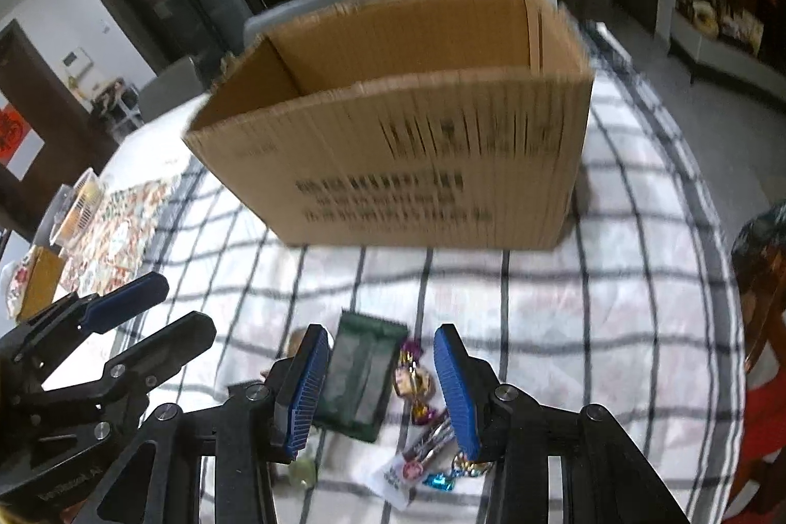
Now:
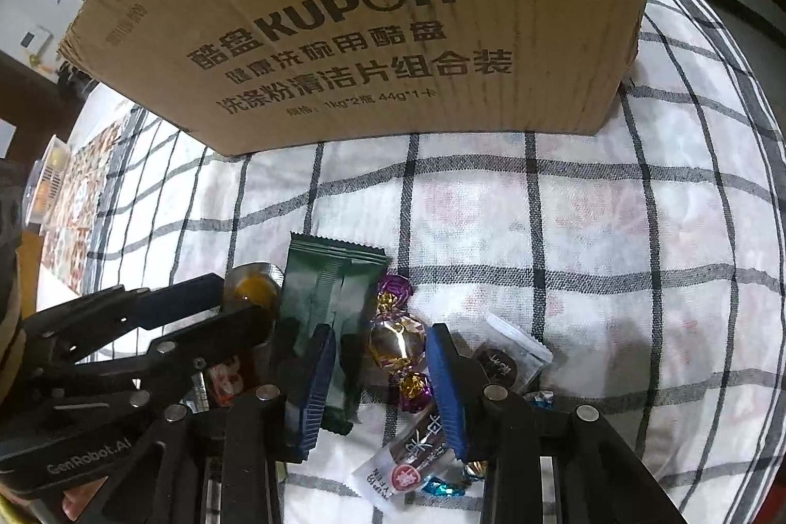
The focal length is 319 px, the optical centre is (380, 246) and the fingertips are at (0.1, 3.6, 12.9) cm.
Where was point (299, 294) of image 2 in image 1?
[345, 352]
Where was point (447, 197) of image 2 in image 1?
[449, 293]
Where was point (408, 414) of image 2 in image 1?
[416, 429]
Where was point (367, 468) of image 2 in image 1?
[384, 469]
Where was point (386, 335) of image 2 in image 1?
[404, 376]
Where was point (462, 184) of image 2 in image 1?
[459, 285]
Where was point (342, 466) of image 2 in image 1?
[365, 470]
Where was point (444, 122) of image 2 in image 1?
[450, 243]
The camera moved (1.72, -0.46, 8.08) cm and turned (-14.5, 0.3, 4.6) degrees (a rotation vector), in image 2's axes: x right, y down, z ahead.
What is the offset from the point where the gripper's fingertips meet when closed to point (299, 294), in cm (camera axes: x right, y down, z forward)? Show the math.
In image 1: (345, 352)
Lens distortion: small
Corrected for the turn = (345, 352) rotated by (14.5, -0.3, -4.6) degrees = (350, 270)
Shift in x = 350 - 299 = 51 px
Pixels from centre = 350 - 380 = -30 px
Depth = (focal length * move right - pixels from centre * move ahead) / shift = (319 * 1.72 - (-30) * 8.08) / 51 = (548.68 - (-242.4)) / 51 = 791.08 / 51 = 15.5 cm
Right of the camera ~ -4.1 cm
Down from the camera ~ 2.4 cm
Offset = (right, down, depth) - fingertips = (-4.1, 2.4, 15.5) - (0.1, 3.6, 12.9) = (-4.2, -1.2, 2.6) cm
Between the fingers? no
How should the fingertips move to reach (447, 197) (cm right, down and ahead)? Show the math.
In image 1: (449, 293)
Lens distortion: small
Corrected for the turn = (449, 293) rotated by (14.5, -0.3, -4.6) degrees = (447, 206)
Shift in y = 206 - 197 = 9 px, too small to triangulate
Depth ~ 14.5 cm
Right of the camera = (x - centre x) * depth / focal length = (447 - 380) * 14.5 / 319 = 3.0 cm
Down from the camera = (y - centre y) * depth / focal length = (197 - 246) * 14.5 / 319 = -2.2 cm
Offset = (right, down, depth) - fingertips = (3.0, -2.2, 14.5) - (0.1, 3.6, 12.9) = (2.9, -5.8, 1.6) cm
Between the fingers? no
